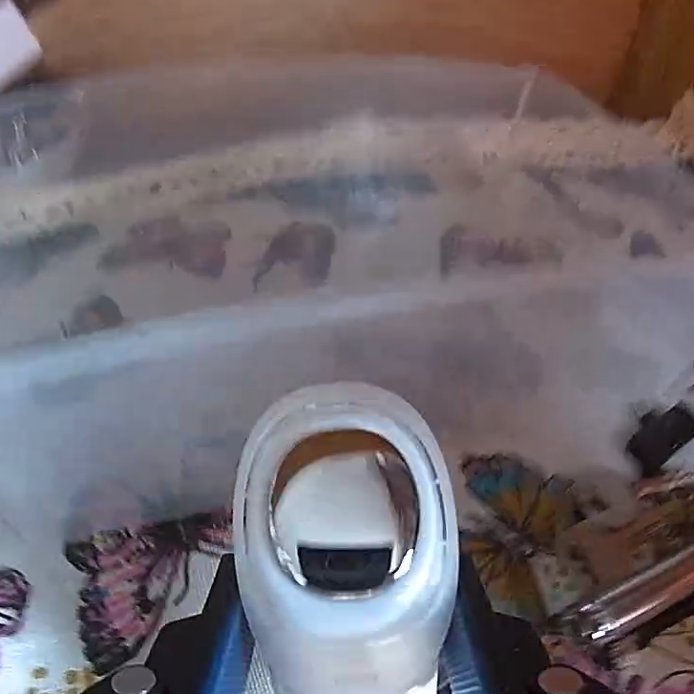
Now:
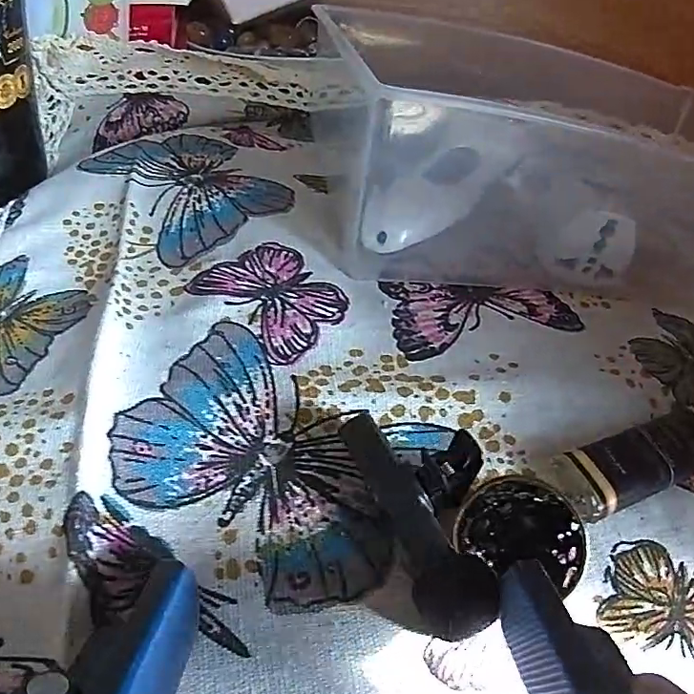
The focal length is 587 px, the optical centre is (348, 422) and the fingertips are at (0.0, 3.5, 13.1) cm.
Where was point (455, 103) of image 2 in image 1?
[41, 366]
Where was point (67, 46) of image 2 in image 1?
out of view
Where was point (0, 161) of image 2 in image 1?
out of view
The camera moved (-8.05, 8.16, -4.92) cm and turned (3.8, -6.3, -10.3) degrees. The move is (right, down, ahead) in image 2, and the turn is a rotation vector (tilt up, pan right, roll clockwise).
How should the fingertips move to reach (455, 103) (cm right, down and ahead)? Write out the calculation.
In image 1: (41, 366)
Lens distortion: too large to triangulate
Depth: about 15.3 cm
Right of the camera: about 3.2 cm
Down from the camera: about -9.4 cm
From the fingertips = (right, down, depth) - fingertips = (3.2, -9.4, 15.3) - (0.0, 3.5, 13.1) = (3.2, -12.9, 2.2) cm
Would closing now pinch that exact spot? no
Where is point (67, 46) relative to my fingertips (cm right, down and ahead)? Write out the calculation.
In image 1: out of view, so can't triangulate
Depth: about 21.5 cm
Right of the camera: about -13.5 cm
Down from the camera: about -18.1 cm
From the fingertips = (right, down, depth) - fingertips = (-13.5, -18.1, 21.5) - (0.0, 3.5, 13.1) = (-13.5, -21.6, 8.4) cm
Would closing now pinch that exact spot? no
